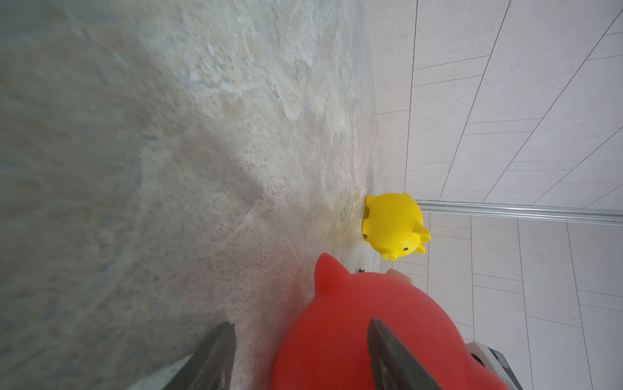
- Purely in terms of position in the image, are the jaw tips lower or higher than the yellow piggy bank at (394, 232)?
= lower
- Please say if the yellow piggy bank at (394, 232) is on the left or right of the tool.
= right
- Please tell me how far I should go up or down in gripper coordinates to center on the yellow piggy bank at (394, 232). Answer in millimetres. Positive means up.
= -119
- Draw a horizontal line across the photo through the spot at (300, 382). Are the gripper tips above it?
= yes
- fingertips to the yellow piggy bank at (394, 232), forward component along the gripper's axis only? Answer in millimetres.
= 249
